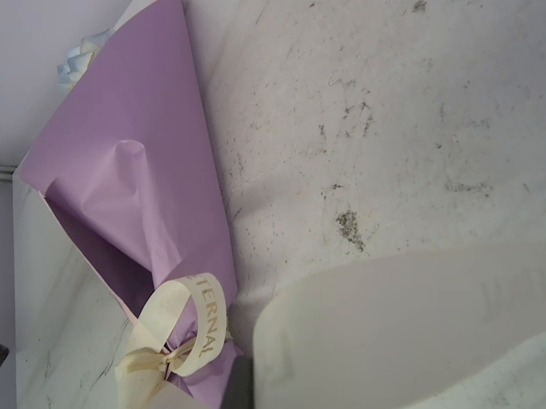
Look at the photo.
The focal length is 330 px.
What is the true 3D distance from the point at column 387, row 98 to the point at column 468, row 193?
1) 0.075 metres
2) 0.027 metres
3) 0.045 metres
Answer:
1
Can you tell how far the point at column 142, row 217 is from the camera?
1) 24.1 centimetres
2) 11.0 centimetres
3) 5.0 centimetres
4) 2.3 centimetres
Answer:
1
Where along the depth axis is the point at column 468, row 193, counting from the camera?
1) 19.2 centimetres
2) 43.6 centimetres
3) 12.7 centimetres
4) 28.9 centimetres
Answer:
1
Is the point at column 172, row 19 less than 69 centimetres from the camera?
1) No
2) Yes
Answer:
2
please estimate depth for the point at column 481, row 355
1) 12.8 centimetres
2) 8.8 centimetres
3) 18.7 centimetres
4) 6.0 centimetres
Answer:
3
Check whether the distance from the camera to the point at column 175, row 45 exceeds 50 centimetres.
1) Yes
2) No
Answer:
2
